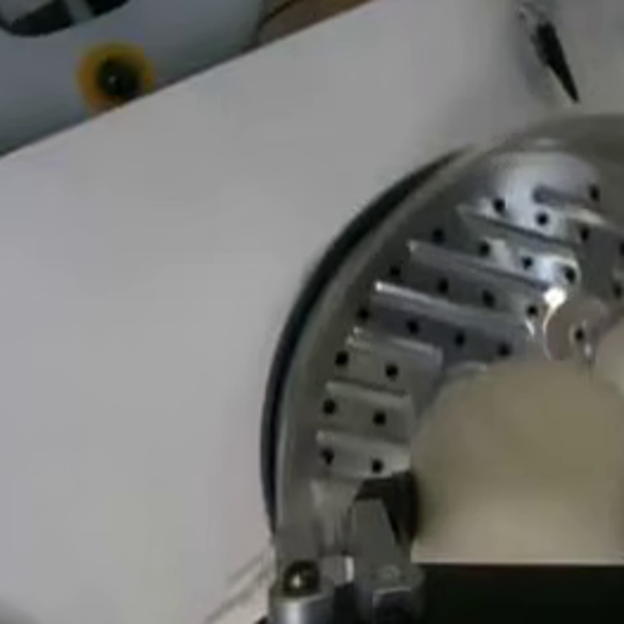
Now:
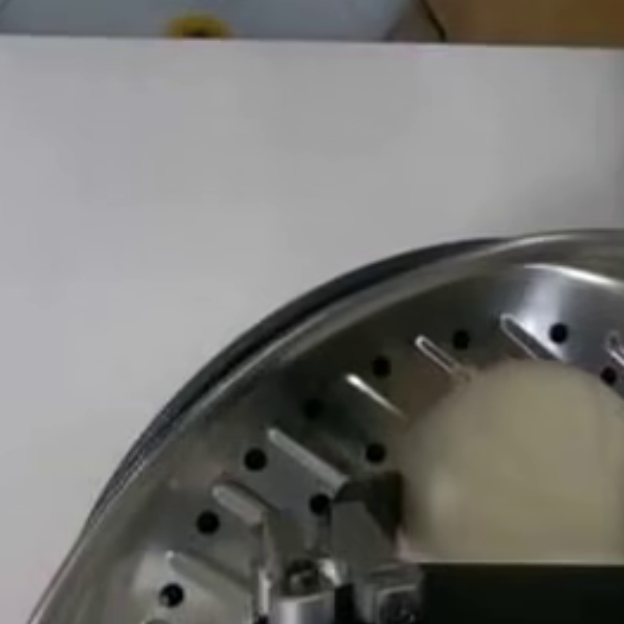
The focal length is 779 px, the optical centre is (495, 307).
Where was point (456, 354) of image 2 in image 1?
[439, 247]
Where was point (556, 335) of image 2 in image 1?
[497, 206]
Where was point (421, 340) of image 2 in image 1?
[413, 244]
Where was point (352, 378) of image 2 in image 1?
[380, 285]
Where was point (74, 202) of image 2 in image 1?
[127, 247]
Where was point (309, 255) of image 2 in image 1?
[304, 216]
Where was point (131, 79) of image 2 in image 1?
[124, 141]
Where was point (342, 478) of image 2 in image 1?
[400, 347]
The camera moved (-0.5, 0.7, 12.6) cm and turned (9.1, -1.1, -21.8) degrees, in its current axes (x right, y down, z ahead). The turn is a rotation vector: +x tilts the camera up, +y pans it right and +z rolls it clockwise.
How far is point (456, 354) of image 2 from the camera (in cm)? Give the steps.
Match in image 1: (439, 247)
Lens distortion: small
Corrected for the turn = (439, 247) rotated by (-9.1, 1.1, 21.8) degrees = (457, 354)
Shift in x = 457 - 456 = 1 px, too small to triangulate
Estimated depth ≈ 26.0 cm
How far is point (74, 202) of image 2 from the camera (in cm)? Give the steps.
Match in image 1: (127, 247)
Lens distortion: small
Corrected for the turn = (127, 247) rotated by (-9.1, 1.1, 21.8) degrees = (174, 241)
Shift in x = 174 - 74 = 100 px
Pixels from centre = 174 - 495 = -321 px
Depth = (focal length × move right - pixels from centre × move ahead) / shift = (779 × (-0.5) - (-321) × 12.6) / 100 = (-389.5 - (-4044.6)) / 100 = 3655.1 / 100 = 36.6 cm
